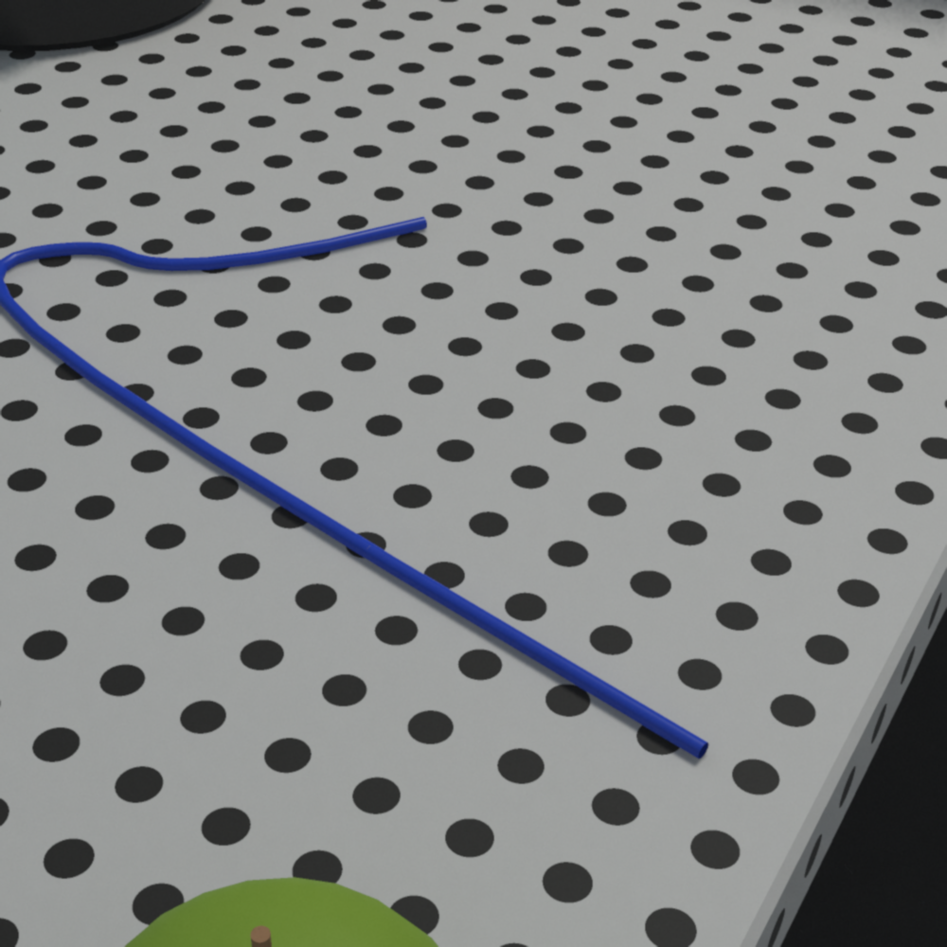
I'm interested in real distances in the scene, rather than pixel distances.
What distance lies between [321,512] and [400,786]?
80mm

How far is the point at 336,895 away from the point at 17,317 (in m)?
0.25

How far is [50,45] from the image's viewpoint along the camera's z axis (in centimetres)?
56.5

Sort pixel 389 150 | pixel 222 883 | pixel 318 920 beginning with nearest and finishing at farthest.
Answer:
1. pixel 318 920
2. pixel 222 883
3. pixel 389 150

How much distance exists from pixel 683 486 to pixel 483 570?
5.6 cm

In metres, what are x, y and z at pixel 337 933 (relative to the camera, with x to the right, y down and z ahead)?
(-0.018, 0.061, 0.219)

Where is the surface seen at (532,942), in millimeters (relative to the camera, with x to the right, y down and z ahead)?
(10, 81, 283)

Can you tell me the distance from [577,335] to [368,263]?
6.7 centimetres

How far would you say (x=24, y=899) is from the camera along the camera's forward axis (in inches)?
11.36

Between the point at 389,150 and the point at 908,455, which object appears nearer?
the point at 908,455

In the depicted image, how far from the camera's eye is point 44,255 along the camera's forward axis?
458mm

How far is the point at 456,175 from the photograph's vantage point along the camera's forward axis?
1.649 ft

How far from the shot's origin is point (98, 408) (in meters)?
0.40

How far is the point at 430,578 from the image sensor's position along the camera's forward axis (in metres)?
0.35

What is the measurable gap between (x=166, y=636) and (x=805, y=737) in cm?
13.2

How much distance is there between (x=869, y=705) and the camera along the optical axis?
330mm

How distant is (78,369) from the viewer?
0.41 meters

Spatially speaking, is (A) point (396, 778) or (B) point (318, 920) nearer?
(B) point (318, 920)

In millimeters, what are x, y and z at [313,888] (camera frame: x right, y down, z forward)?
(-22, 58, 229)

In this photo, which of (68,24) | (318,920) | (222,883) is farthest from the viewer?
(68,24)

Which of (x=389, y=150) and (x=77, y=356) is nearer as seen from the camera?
(x=77, y=356)

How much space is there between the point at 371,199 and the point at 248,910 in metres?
0.30

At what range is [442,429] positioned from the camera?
0.40 metres
